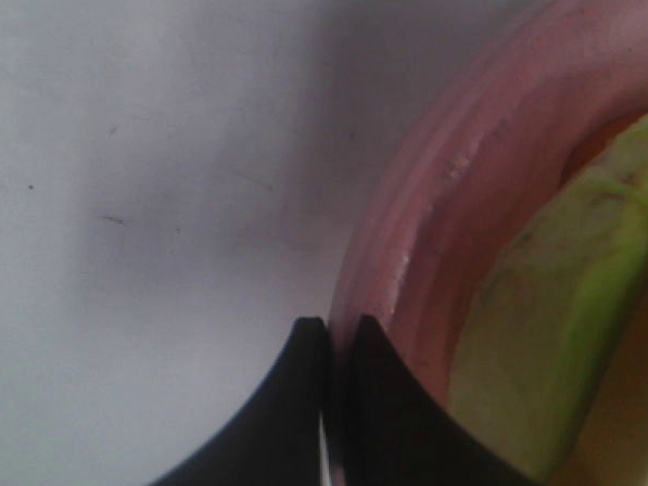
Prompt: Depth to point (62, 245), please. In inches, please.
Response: 6.2

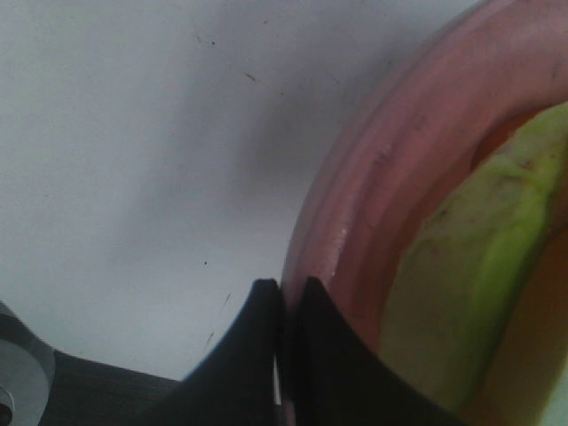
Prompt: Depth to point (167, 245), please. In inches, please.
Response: 8.8

